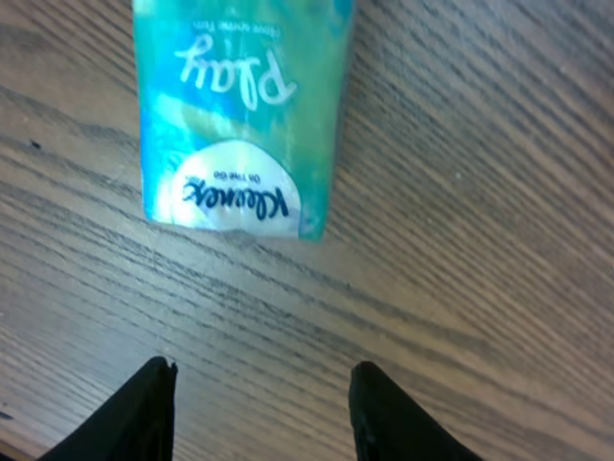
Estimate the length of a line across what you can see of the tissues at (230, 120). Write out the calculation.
Physical size ≈ 4.9 cm
Edges: (141, 120), (337, 120)
Size in the image = 337 - 141 = 196 px
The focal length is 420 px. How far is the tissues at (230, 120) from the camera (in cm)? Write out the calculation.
Distance = focal length * physical size / size in the image = 420 * 4.9 / 196 = 10.5 cm
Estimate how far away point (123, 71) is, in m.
0.126
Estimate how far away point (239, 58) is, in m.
0.093
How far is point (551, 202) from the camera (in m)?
0.125
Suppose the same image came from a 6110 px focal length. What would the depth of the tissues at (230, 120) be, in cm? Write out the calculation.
Distance = focal length * physical size / size in the image = 6110 * 4.9 / 196 = 152.8 cm
